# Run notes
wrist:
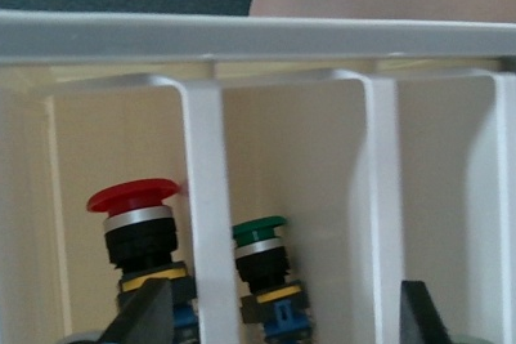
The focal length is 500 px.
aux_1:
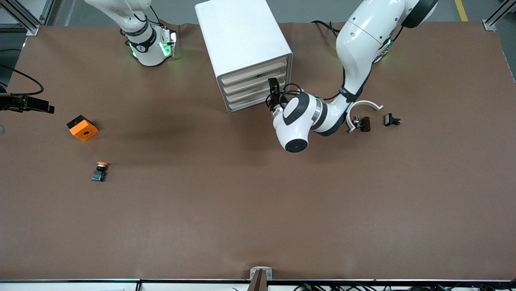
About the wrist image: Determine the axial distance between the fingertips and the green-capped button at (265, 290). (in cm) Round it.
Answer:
9 centimeters
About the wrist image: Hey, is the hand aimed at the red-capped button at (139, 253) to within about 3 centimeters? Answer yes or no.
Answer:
no
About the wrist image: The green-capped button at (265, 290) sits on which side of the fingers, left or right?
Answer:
left
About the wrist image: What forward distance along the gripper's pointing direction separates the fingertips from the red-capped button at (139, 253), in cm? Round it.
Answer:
5 centimeters
